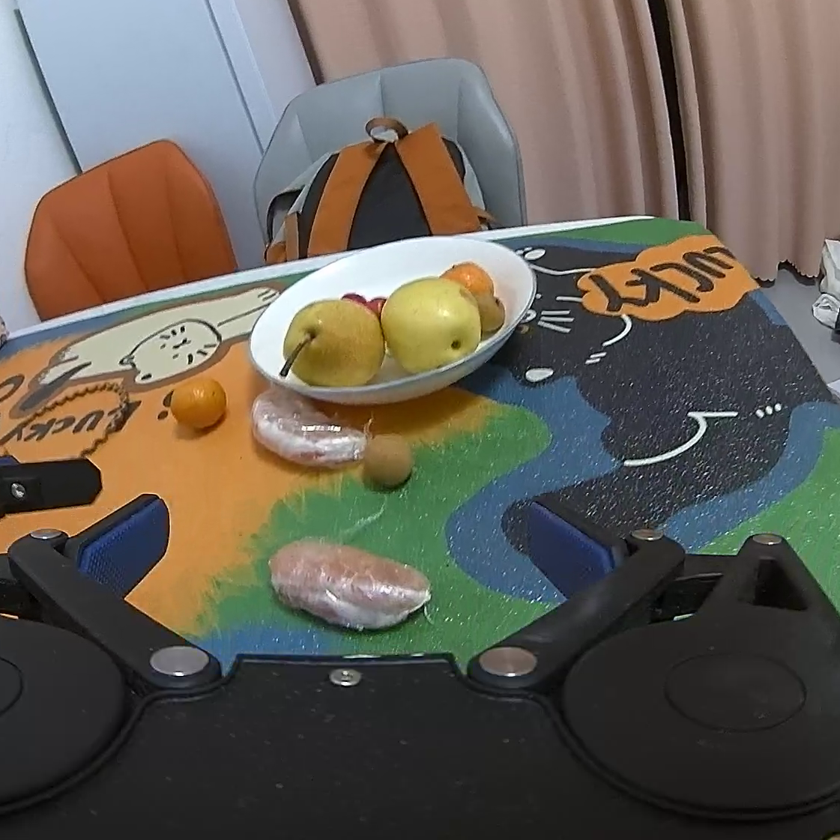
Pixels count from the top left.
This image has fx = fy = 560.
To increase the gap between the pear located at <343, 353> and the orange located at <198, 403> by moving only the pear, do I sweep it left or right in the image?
right
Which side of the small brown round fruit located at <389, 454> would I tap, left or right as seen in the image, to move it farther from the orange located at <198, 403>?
left
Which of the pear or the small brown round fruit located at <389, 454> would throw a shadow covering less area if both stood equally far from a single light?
the small brown round fruit
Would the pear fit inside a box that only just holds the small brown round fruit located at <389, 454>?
no
